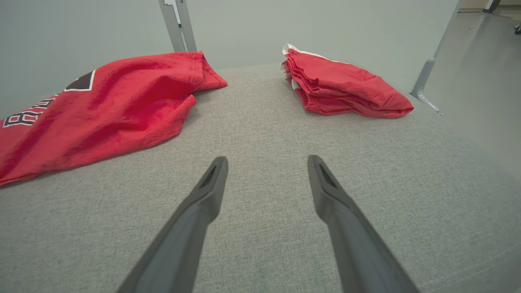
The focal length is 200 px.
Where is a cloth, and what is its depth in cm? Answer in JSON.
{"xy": [337, 88], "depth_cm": 26.3}
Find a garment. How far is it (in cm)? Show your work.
Location: (118, 111)
Edges: (95, 69), (118, 155)
Apparent size = sqrt((118 - 95)^2 + (155 - 69)^2) = 89 px
True size ≈ 11.5 cm
Depth = focal length * true size / apparent size = 200 * 11.5 / 89 = 25.8 cm
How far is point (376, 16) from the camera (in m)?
0.727
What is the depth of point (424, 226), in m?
0.189
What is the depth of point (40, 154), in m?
0.219
